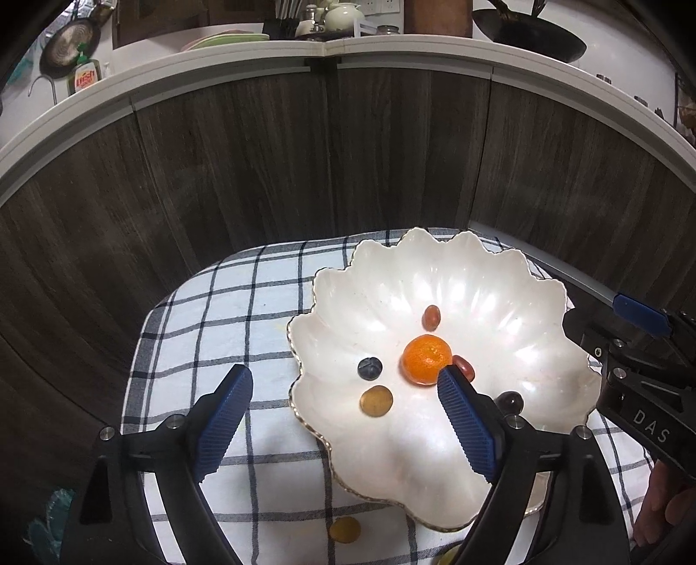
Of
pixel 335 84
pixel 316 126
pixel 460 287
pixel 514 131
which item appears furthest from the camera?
pixel 316 126

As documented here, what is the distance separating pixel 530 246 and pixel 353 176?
1.526 feet

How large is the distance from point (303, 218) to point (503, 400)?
2.055 ft

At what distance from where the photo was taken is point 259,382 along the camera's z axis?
0.792 ft

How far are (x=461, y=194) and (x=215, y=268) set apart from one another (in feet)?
1.624

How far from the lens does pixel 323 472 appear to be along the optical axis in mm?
183

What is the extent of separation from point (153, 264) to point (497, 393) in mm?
545

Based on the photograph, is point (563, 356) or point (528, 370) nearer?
point (563, 356)

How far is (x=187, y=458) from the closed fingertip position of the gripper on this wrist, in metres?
0.088

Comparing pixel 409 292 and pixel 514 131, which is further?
pixel 514 131

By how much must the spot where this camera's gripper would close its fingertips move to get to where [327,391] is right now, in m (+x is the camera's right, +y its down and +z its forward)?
(-0.013, 0.042, 0.073)

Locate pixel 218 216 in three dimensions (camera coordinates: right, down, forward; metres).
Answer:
(-0.250, -0.157, 0.474)

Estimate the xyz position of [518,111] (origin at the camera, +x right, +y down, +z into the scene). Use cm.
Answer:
(30.7, -32.7, 31.1)

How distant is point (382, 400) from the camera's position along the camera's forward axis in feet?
0.662

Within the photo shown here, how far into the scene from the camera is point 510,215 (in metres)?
0.454

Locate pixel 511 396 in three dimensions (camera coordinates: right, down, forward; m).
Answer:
(0.145, 0.087, 0.186)

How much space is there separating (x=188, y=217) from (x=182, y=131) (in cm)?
16.2

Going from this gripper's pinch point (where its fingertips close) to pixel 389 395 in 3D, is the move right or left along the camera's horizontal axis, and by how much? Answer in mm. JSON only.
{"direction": "right", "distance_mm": 38}

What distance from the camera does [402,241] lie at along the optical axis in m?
0.286

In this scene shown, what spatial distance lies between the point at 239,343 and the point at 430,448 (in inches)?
8.58

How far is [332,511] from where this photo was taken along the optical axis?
0.159 metres

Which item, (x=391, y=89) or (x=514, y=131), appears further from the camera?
(x=391, y=89)

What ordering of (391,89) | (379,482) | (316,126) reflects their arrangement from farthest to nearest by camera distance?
(316,126), (391,89), (379,482)

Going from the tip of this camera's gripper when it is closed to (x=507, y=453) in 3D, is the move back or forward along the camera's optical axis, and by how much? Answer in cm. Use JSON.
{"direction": "back", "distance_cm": 7.4}

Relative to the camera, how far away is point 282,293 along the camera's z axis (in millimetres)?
325

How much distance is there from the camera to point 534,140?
1.074 ft

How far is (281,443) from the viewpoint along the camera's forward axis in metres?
0.200
